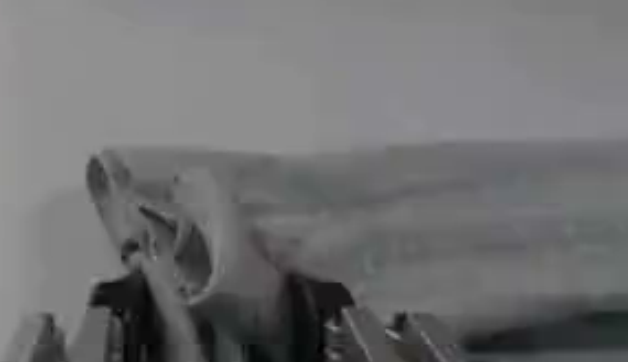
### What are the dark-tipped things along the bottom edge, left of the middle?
They look like the fingers of the gripper.

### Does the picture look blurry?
Yes, it does.

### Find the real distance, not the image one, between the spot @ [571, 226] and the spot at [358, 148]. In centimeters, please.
9.0 cm

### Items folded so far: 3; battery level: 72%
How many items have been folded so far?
3 items

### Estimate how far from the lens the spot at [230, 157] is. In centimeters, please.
28.2 cm

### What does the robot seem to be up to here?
It seems to be handling a piece of folded or rolled fabric.

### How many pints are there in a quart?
Two pints

